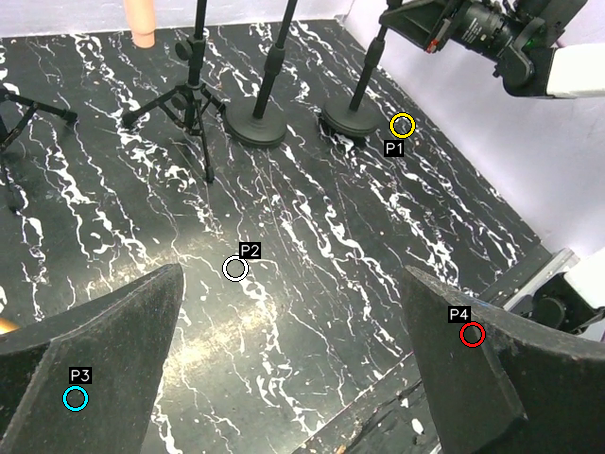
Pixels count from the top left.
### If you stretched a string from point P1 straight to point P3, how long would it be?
0.782 m

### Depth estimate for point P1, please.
0.767 m

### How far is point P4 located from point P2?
0.408 m

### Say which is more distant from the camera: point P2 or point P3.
point P2

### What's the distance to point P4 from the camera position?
0.091 m

